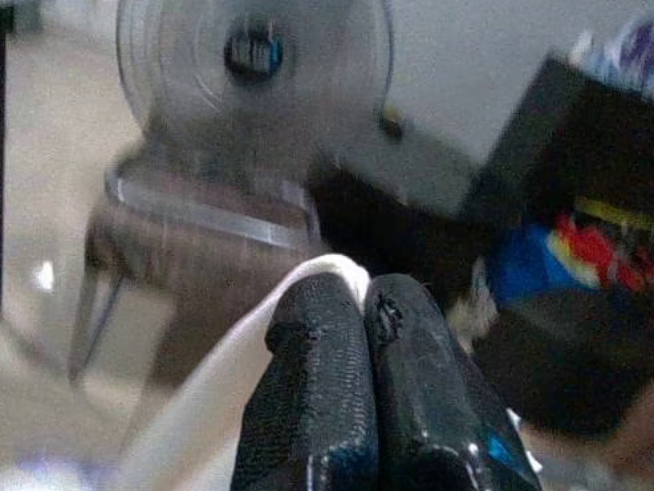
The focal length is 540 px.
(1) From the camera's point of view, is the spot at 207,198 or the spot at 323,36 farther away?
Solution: The spot at 207,198
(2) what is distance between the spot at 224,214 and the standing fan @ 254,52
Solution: ~31.1 cm
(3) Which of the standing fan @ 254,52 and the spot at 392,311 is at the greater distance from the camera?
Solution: The standing fan @ 254,52
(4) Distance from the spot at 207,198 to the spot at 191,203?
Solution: ~5.1 cm
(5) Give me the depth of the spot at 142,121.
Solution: ~101.0 cm
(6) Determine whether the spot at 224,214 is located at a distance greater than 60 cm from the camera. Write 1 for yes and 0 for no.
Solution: 1
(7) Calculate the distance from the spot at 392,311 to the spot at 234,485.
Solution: ~3.2 cm
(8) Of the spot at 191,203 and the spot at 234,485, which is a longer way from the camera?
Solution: The spot at 191,203
